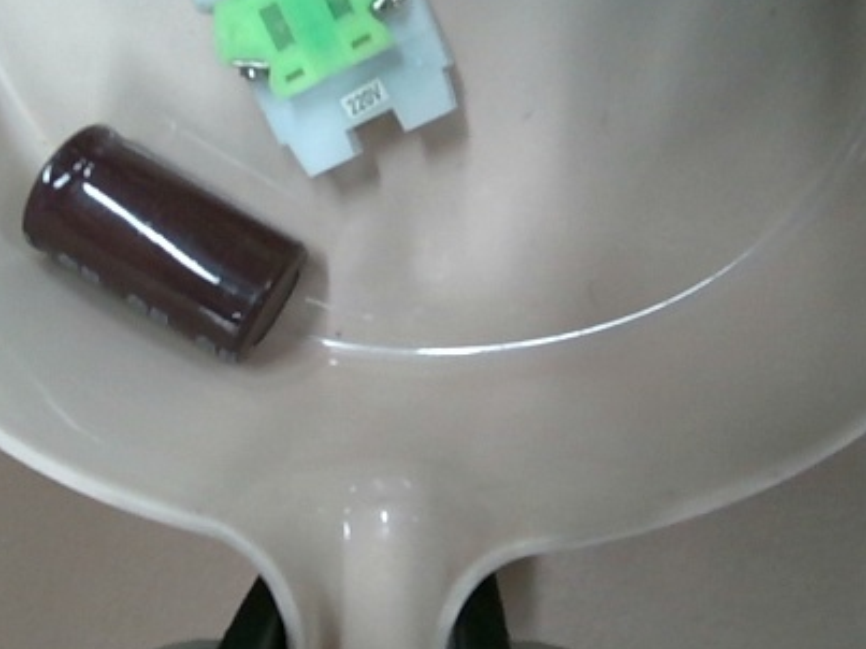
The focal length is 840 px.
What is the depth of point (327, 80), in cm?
17.8
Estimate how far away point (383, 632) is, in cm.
14.0
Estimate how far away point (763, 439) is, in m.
0.153
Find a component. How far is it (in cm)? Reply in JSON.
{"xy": [306, 13], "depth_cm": 17.1}
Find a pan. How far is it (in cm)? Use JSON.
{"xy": [660, 188], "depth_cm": 18.9}
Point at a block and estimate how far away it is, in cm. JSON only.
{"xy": [164, 271], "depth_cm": 17.7}
